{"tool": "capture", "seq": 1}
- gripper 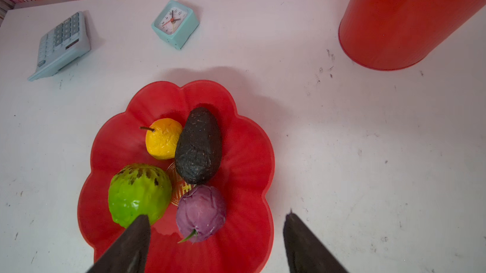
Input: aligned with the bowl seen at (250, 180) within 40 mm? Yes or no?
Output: No
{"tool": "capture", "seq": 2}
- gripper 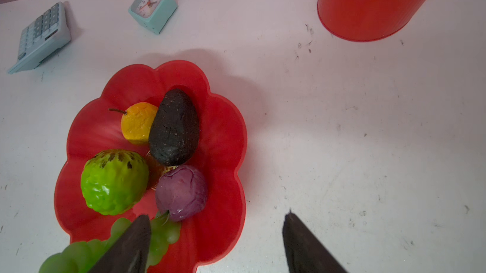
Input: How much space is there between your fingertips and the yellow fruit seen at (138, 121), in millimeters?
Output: About 183 mm
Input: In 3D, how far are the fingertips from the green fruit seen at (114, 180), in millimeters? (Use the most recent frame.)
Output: About 164 mm
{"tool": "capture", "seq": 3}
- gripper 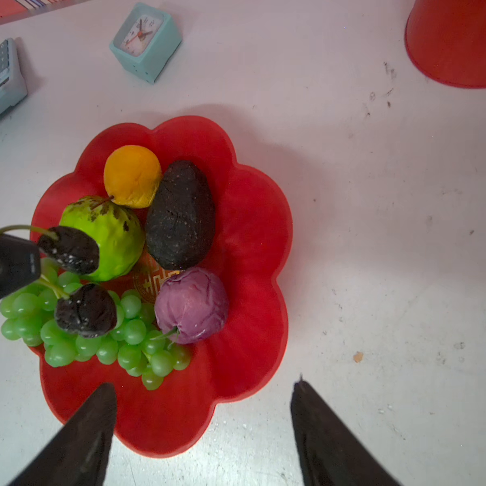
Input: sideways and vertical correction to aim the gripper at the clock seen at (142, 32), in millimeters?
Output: 63 mm to the left and 145 mm up
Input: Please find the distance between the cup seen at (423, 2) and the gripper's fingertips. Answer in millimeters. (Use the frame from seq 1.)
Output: About 227 mm
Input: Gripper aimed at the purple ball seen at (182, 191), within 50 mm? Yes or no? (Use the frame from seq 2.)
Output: No
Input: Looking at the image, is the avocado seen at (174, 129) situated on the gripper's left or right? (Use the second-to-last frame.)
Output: Left
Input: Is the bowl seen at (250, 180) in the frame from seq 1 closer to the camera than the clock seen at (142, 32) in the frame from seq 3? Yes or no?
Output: Yes
